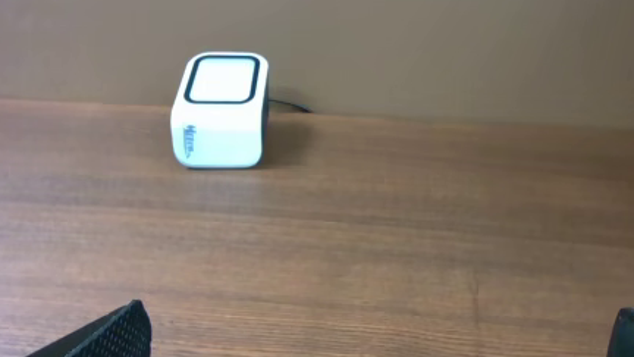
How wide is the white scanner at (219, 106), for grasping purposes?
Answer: About 0.093m
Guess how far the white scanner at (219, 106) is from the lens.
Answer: About 0.480m
